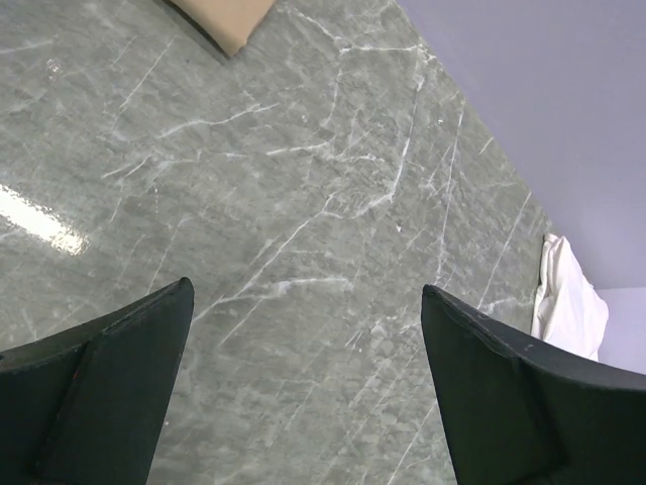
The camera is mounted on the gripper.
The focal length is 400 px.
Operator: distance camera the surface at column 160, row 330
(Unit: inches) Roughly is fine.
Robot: 5 in
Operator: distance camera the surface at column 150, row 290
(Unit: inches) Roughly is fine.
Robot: 12 in
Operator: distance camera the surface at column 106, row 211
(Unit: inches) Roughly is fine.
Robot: 11 in
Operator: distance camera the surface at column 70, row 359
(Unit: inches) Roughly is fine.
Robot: 3 in
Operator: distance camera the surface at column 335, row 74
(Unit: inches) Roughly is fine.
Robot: 18 in
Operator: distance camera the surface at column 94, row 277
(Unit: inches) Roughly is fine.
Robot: 11 in
